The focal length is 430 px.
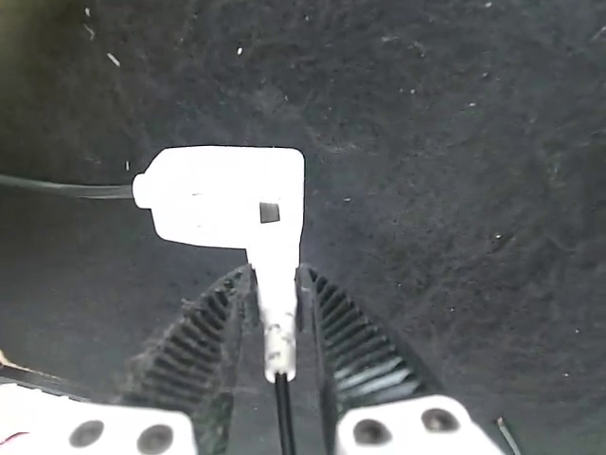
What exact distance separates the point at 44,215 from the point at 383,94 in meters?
0.133

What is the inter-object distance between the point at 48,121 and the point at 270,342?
0.340ft

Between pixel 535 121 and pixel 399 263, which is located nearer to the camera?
pixel 535 121

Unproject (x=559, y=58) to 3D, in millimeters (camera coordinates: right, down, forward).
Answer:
(69, -43, 113)

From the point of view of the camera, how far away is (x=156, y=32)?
0.123 meters

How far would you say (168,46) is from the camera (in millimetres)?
125

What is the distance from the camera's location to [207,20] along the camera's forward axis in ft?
0.393

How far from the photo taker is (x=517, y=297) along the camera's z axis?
160 mm

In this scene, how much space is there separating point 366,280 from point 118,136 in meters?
0.102

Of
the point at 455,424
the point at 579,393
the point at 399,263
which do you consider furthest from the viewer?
the point at 579,393

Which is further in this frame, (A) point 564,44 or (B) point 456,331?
(B) point 456,331

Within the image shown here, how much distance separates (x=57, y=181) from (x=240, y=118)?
0.245ft

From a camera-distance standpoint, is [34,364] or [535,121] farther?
[34,364]

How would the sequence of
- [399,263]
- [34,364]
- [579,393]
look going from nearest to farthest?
[399,263], [579,393], [34,364]

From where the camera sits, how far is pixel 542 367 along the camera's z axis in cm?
17.9

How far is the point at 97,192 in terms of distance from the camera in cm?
15.7

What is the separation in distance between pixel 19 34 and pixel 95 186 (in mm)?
52

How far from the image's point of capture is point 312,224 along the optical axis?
15.3 cm

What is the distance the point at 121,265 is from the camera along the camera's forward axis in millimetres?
175

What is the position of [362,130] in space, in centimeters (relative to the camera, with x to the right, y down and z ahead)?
(2.0, -2.8, 13.2)

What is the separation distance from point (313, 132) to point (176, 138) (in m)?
0.045

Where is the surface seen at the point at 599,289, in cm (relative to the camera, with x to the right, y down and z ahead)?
(10.8, 2.4, 15.4)

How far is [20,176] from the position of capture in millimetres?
157
